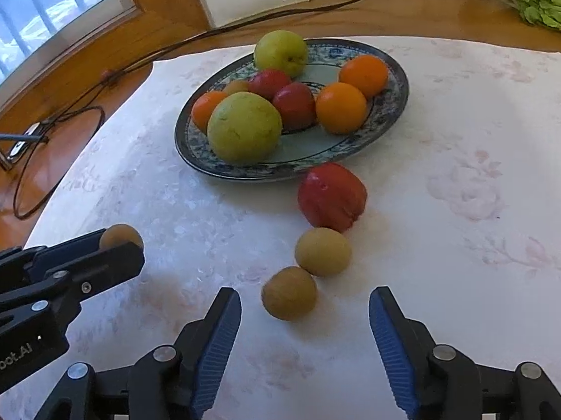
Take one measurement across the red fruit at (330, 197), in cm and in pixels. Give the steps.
Physical size ~ 3.2 cm
Opposite edges: (302, 181), (359, 215)
Apparent size = sqrt((359 - 302)**2 + (215 - 181)**2) = 66 px
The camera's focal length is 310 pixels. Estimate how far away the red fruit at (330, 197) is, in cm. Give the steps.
Depth = focal length * physical size / apparent size = 310 * 3.2 / 66 = 15.0 cm
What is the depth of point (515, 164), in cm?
16.0
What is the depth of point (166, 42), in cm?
41.2
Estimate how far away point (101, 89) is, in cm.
39.9
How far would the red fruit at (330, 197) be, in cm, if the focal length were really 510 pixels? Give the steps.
Depth = focal length * physical size / apparent size = 510 * 3.2 / 66 = 24.7 cm
